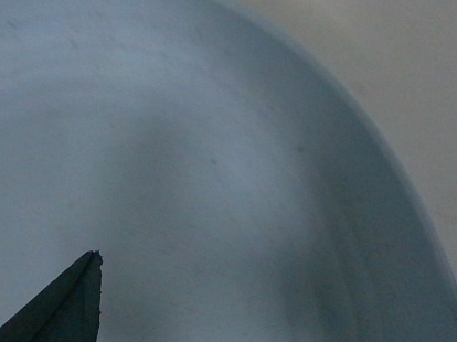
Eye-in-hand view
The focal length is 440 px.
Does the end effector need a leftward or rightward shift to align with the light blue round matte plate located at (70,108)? Left.
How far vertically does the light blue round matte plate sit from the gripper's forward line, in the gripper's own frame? Up: 1.0 cm.
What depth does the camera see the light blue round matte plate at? 14.6 cm.
